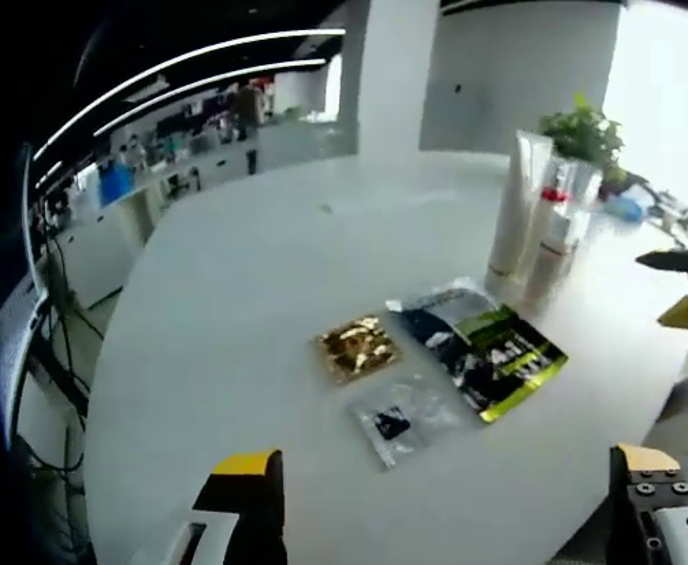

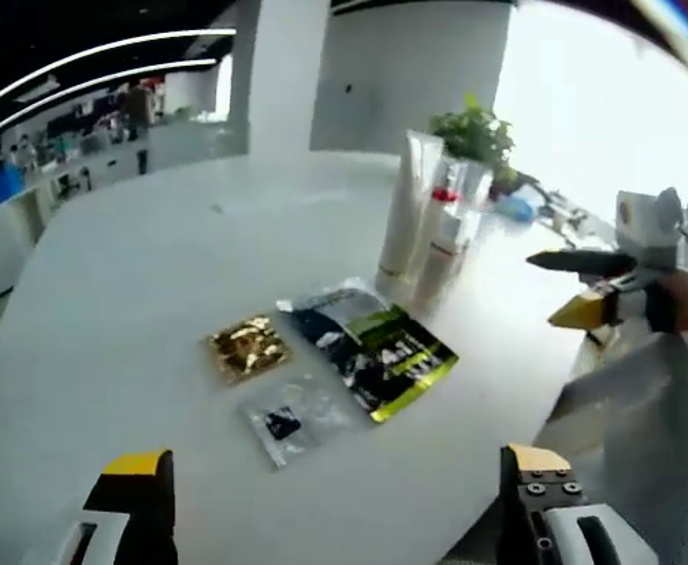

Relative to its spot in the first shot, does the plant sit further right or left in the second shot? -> left
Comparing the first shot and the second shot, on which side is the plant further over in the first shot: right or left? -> right
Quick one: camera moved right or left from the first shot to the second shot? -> right
